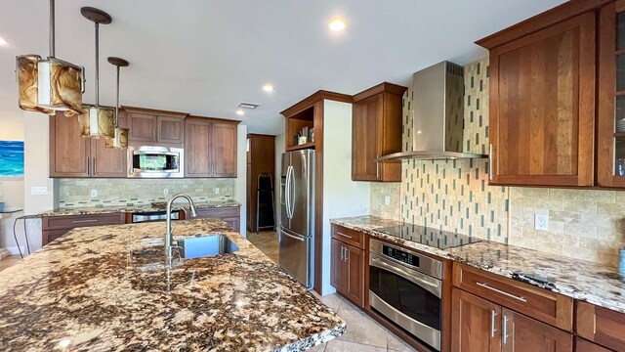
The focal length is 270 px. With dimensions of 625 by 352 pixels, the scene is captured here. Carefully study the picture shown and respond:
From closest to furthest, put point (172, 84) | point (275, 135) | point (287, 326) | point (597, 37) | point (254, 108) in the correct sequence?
point (287, 326), point (597, 37), point (172, 84), point (254, 108), point (275, 135)

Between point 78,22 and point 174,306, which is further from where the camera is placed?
point 78,22

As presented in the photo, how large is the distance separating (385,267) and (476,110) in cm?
156

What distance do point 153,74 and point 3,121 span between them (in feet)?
13.1

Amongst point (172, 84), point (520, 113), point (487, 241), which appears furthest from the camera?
point (172, 84)

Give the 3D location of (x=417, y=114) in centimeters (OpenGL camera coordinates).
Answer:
(96, 56, -249)

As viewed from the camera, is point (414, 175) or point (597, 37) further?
point (414, 175)

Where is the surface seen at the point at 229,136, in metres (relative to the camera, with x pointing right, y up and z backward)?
(-1.45, 0.69, -4.75)

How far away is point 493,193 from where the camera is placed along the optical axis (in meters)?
2.18

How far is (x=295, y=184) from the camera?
348 centimetres

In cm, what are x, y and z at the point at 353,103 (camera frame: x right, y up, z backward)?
(50, 89, -332)

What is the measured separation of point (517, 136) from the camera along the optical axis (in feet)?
5.82

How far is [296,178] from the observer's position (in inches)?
136

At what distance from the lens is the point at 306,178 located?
327cm

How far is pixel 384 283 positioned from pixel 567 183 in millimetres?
1526

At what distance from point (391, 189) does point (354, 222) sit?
0.60m

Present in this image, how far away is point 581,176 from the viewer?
148 cm

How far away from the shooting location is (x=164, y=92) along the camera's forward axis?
3143 mm

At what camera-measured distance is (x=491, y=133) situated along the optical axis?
1.92 meters

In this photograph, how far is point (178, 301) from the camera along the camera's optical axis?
1014 millimetres

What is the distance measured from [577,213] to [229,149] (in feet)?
14.5

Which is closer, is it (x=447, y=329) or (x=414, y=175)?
(x=447, y=329)

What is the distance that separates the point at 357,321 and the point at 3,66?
395 cm
